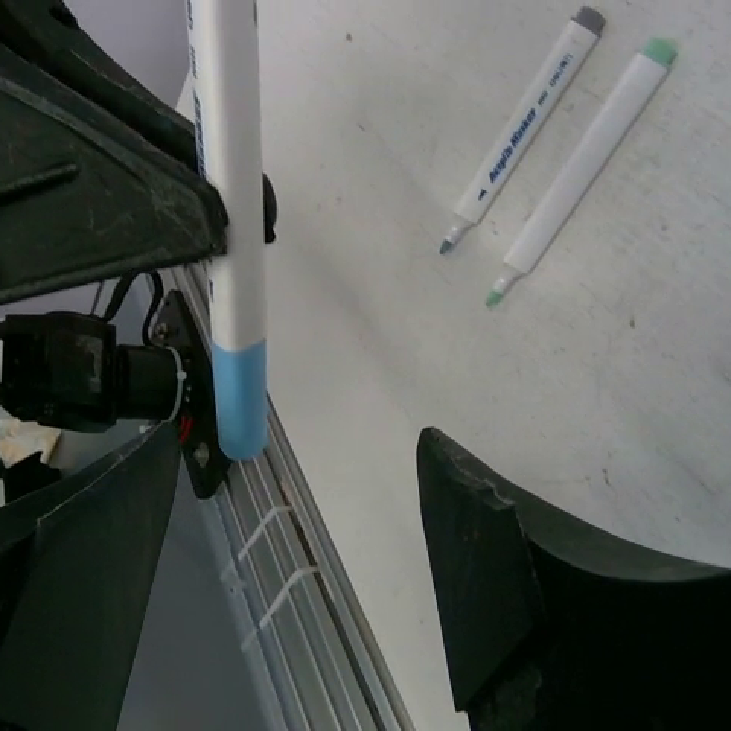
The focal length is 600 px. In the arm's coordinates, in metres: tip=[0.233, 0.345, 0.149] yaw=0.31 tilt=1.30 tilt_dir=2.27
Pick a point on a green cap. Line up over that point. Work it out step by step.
Green cap: at (661, 49)
Spot straight below the gripper: (296, 440)
Offset right in the picture ≈ 0.051 m
Offset up in the picture ≈ 0.141 m
Picture right, in the arm's axes = (cos(yaw), sin(yaw)) = (cos(0.31), sin(0.31)) = (0.952, 0.305)
Picture up, in the arm's axes = (-sin(yaw), cos(yaw)) = (-0.305, 0.952)
Move = offset right · picture right + offset up · picture up = 0.051 · (0.952, 0.305) + 0.141 · (-0.305, 0.952) = (0.006, 0.150) m
Goal = tip + move = (0.233, 0.345) + (0.006, 0.150) = (0.239, 0.495) m
Distance to move = √(0.006² + 0.150²) = 0.150 m
Lined up to begin with (within 0.02 m)? 0.150 ≥ 0.02, so no
